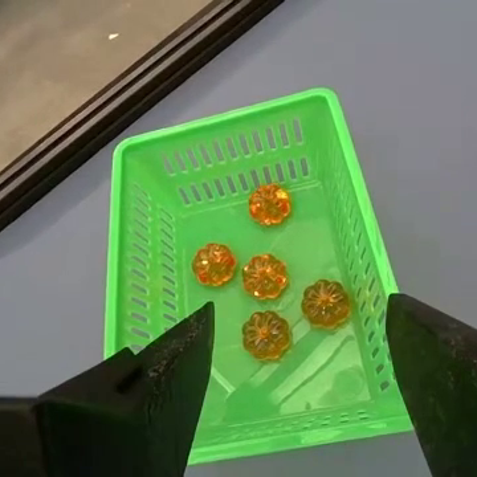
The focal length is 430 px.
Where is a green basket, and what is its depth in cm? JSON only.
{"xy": [248, 265], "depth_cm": 22.5}
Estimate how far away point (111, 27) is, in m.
1.724
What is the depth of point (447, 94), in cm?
26.5
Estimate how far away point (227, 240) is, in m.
0.244
